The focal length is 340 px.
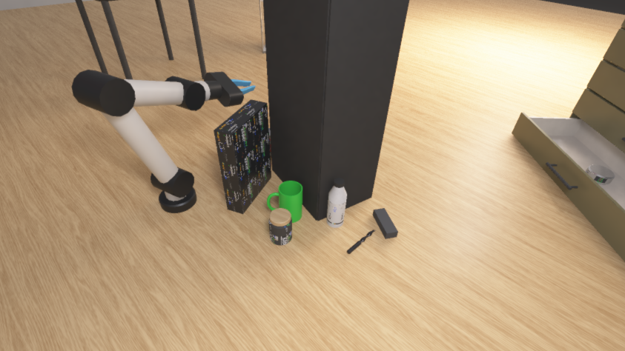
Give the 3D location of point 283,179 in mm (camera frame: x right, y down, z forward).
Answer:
(-100, 15, 1182)

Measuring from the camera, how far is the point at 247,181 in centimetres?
103.4

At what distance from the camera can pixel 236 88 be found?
3.727ft

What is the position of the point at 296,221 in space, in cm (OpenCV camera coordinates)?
(-5.0, 14.5, 104.7)

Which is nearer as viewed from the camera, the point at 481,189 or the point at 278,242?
the point at 278,242

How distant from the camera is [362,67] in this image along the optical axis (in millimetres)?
804

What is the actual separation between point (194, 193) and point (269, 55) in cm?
49.0

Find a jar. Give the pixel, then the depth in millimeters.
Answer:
(280, 226), 922 millimeters

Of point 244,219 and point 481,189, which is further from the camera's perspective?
point 481,189

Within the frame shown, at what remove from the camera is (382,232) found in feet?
3.323

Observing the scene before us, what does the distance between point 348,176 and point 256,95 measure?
0.930 metres

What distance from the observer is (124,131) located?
82.4 centimetres

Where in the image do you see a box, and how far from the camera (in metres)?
[244, 155], 0.975 metres

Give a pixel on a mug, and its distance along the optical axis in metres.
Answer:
(289, 201), 0.985 metres

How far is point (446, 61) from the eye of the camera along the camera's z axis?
2.250 m

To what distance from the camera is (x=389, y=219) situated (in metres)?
1.032

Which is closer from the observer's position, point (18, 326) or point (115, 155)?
point (18, 326)

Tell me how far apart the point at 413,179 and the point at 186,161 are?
85.0 cm

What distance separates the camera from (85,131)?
141.6cm

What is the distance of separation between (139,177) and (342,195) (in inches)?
28.89
